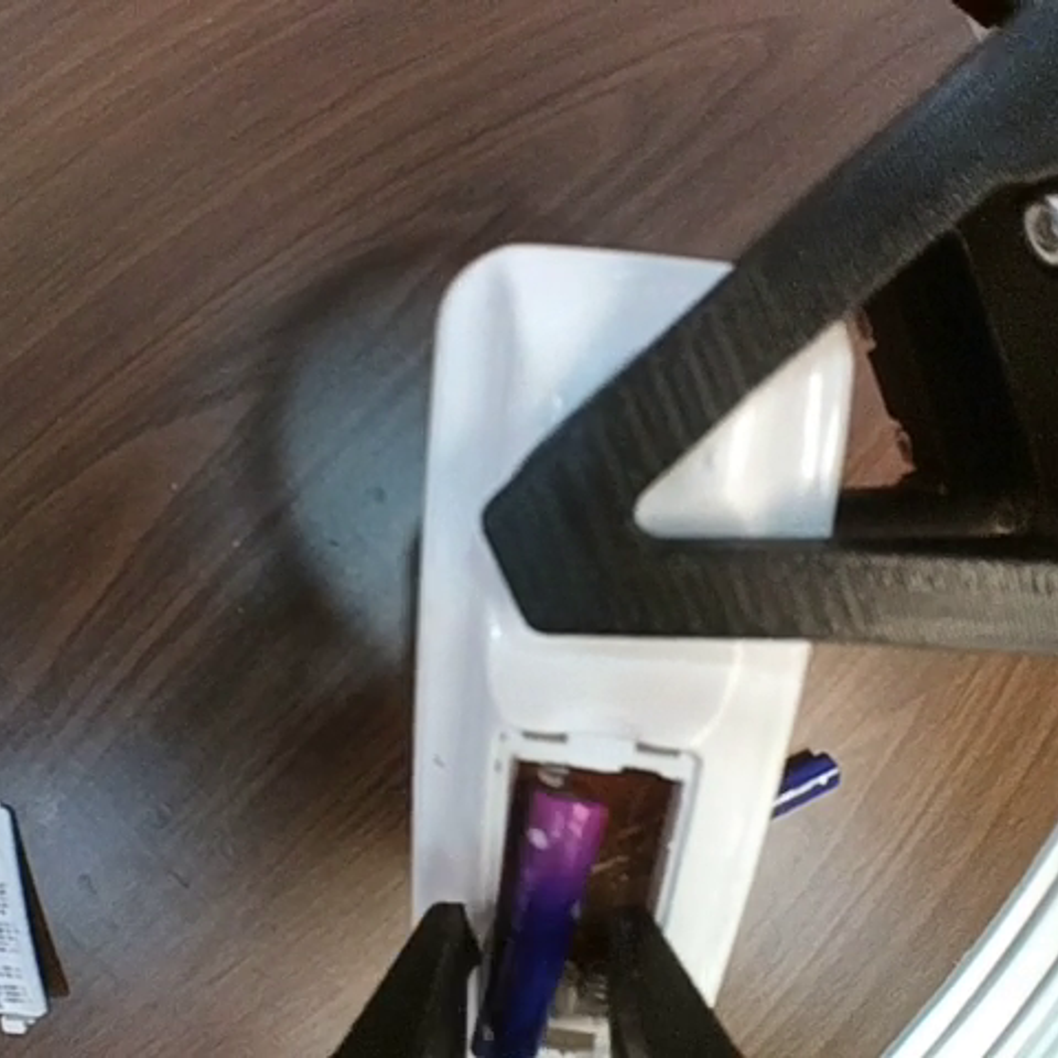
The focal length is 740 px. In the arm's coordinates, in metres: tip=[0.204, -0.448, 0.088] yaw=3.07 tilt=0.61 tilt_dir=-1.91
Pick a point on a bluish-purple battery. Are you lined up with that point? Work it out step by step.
Bluish-purple battery: pixel (549, 893)
Going straight down, the gripper lands at: (538, 935)
Error right in the image ≈ 0.000 m
Error up in the image ≈ 0.008 m
Image right, in the arm's axes = (cos(yaw), sin(yaw)) = (cos(3.07), sin(3.07)) = (-0.997, 0.072)
Image up, in the arm's axes = (-sin(yaw), cos(yaw)) = (-0.072, -0.997)
Move = error right × image right + error up × image up = 0.000 × (-0.997, 0.072) + 0.008 × (-0.072, -0.997) = (-0.001, -0.008) m
New position = tip + move = (0.204, -0.448) + (-0.001, -0.008) = (0.203, -0.456) m
Distance to move = √((-0.001)² + (-0.008)²) = 0.008 m
Lined up (within 0.02 m)? 0.008 < 0.02, so yes
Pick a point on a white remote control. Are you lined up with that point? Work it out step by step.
White remote control: pixel (470, 664)
Going straight down, the gripper lands at: (538, 935)
Error right in the image ≈ -0.010 m
Error up in the image ≈ 0.038 m
Image right, in the arm's axes = (cos(yaw), sin(yaw)) = (cos(3.07), sin(3.07)) = (-0.997, 0.072)
Image up, in the arm's axes = (-sin(yaw), cos(yaw)) = (-0.072, -0.997)
Move = error right × image right + error up × image up = -0.010 × (-0.997, 0.072) + 0.038 × (-0.072, -0.997) = (0.007, -0.039) m
New position = tip + move = (0.204, -0.448) + (0.007, -0.039) = (0.211, -0.487) m
Distance to move = √(0.007² + (-0.039)²) = 0.040 m
Lined up (within 0.02 m)? 0.040 ≥ 0.02, so no
